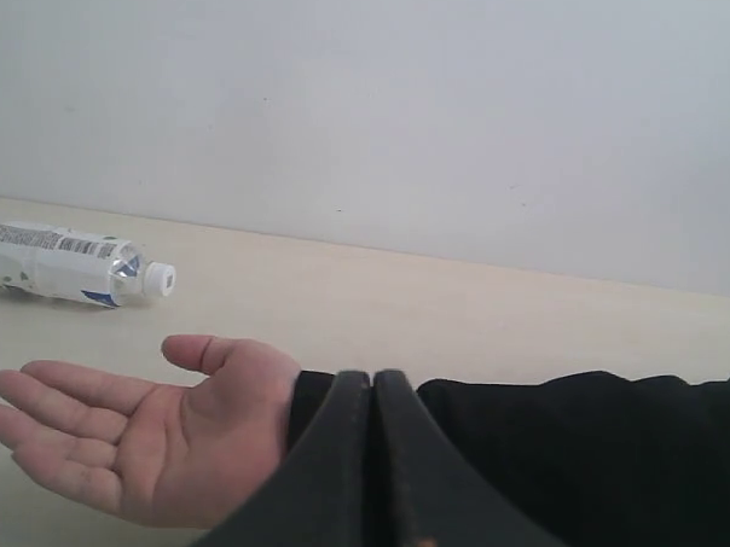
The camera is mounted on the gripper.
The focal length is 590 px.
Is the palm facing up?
Yes, it's open and facing up.

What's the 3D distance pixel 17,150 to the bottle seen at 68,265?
approx. 0.297 m

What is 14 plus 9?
14 plus 9 is 23.

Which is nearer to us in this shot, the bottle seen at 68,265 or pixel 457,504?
pixel 457,504

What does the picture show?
An open hand and a dark-sleeved arm rest on a light surface near a plastic bottle lying on its side, with dark gripper fingers at the bottom and a pale wall behind.

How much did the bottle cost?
I can't tell its price from the photo.

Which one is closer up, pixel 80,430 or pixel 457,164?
pixel 80,430

